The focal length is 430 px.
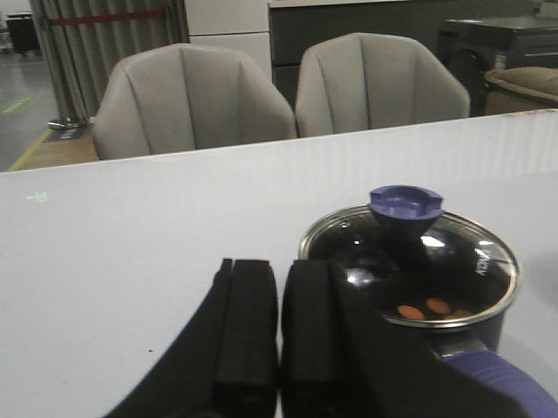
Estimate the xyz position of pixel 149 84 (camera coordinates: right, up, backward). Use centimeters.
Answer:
(-32.3, 26.0, -106.5)

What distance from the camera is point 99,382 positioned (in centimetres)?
36.2

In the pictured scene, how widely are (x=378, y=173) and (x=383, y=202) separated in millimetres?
395

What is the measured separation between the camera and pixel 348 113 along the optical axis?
3.958ft

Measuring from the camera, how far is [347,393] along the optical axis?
0.244 ft

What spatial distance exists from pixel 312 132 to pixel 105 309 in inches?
30.18

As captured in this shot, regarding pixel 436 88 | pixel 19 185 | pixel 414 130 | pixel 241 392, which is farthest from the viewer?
pixel 436 88

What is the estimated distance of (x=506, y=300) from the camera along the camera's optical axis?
0.300 metres

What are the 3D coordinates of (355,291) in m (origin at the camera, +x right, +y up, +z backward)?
(0.016, -0.022, -0.091)

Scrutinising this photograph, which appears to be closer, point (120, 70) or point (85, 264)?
point (85, 264)

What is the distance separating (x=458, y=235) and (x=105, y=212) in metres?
0.494

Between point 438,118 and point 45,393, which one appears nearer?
point 45,393

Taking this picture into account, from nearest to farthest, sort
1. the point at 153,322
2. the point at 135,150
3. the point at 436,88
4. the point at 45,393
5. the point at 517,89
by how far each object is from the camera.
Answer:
the point at 45,393 → the point at 153,322 → the point at 135,150 → the point at 436,88 → the point at 517,89

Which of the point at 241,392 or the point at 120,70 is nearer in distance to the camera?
the point at 241,392

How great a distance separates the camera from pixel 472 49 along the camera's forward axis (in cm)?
207.0

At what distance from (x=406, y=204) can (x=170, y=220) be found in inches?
14.57

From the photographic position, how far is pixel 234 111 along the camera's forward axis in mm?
1117

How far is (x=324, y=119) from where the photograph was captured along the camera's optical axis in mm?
1157

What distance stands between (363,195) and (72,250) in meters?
0.414

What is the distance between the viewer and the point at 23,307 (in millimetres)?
453

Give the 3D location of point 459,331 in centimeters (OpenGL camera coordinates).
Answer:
(12.2, -9.6, -29.1)

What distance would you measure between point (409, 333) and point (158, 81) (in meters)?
0.952

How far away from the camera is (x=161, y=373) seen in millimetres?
68
